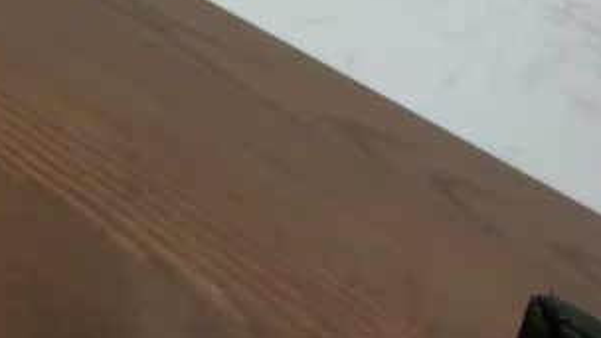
camera to the spot at pixel (556, 327) distance pls Answer: 93 millimetres
How far from the camera would you say the spot at pixel (151, 64) is? Answer: 498 millimetres
What's the depth of the spot at pixel (153, 283) in this frame? Answer: 333 millimetres
The spot at pixel (317, 137) is how far from the camera? Answer: 524 millimetres
Depth-wise, which is further back, the spot at pixel (271, 74) or the spot at pixel (36, 188)? Answer: the spot at pixel (271, 74)
Is the gap between the camera and the spot at pixel (285, 161) smaller than 900 millimetres? Answer yes or no. Answer: yes
